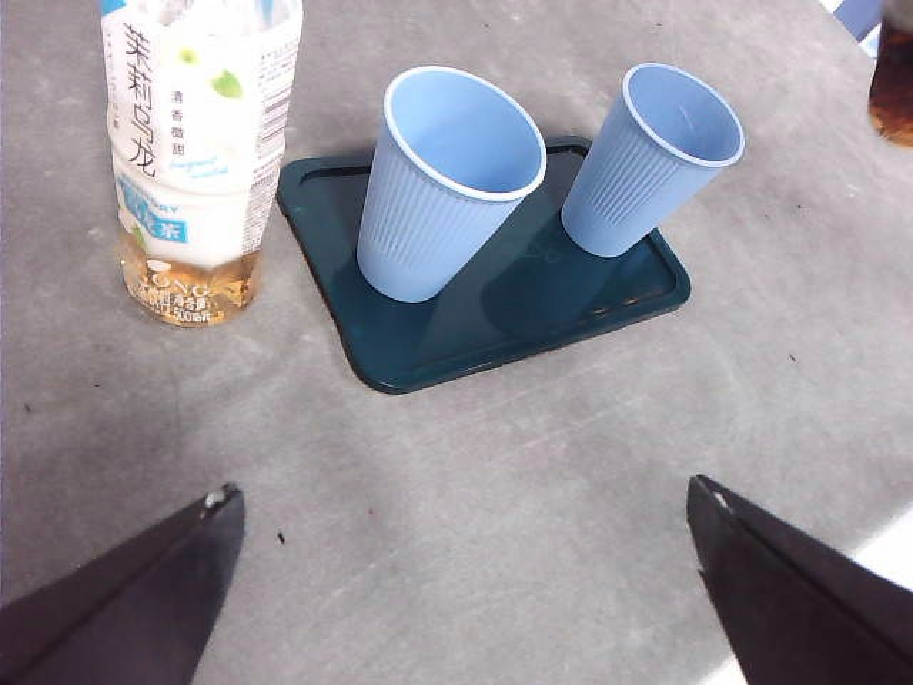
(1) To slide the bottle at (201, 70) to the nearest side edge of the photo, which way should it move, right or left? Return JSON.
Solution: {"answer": "left"}
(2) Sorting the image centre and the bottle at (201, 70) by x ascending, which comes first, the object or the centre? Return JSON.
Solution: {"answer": "the object"}
